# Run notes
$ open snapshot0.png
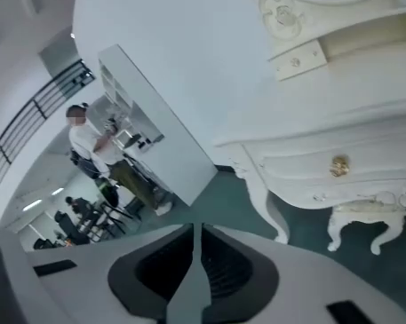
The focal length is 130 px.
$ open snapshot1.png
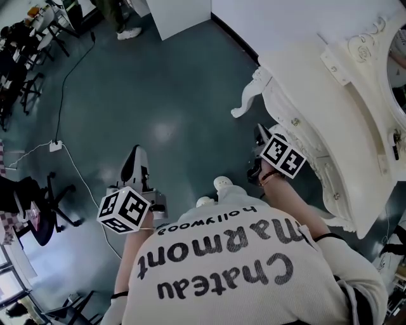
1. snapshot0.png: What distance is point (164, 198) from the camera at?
2112 mm.
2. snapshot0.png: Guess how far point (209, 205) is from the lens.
1346 mm.
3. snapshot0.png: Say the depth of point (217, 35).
502 mm.
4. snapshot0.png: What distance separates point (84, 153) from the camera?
1136 mm.
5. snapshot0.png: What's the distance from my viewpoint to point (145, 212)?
2150 mm.
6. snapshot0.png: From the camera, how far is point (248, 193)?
1156 mm.
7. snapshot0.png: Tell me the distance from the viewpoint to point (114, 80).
1127 mm.
